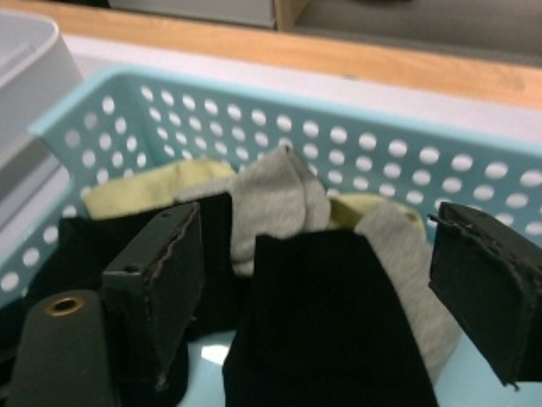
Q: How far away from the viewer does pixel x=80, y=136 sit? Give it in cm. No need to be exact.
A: ~21 centimetres
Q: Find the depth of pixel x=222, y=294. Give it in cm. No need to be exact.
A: ~18 centimetres
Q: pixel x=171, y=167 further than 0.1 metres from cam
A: yes
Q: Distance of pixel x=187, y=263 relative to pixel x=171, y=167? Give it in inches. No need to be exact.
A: ~7 inches
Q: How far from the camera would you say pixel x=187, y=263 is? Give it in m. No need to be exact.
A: ~0.09 metres
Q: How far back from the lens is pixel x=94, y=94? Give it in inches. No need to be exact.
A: ~8 inches
